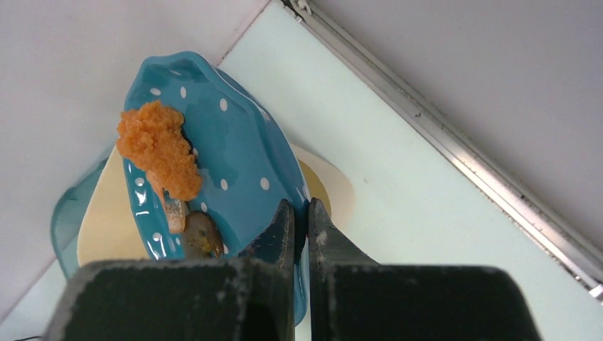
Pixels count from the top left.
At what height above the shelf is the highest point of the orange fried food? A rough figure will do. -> It reaches 334 mm.
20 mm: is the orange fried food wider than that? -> Yes.
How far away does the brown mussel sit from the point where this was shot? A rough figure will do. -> It's roughly 205 mm from the lens.
